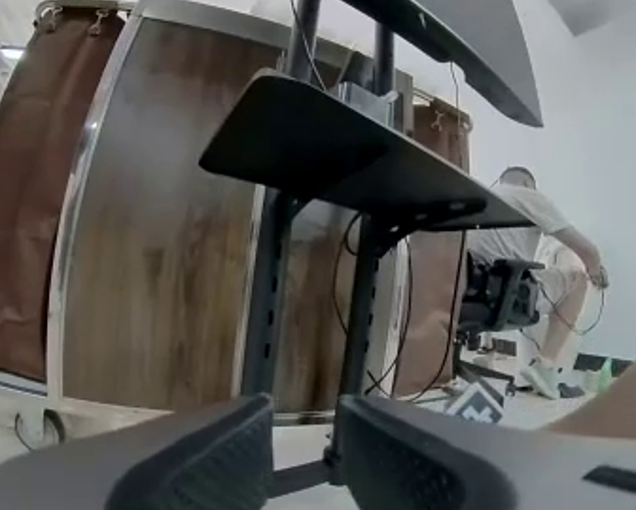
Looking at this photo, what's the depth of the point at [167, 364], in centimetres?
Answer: roughly 51.8 cm
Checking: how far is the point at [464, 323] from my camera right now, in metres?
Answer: roughly 1.116 m
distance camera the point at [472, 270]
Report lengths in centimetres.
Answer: roughly 119.2 cm
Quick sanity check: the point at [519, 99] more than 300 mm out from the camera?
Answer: yes
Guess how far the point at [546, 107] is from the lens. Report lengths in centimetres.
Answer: roughly 218.3 cm
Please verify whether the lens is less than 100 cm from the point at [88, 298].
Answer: yes
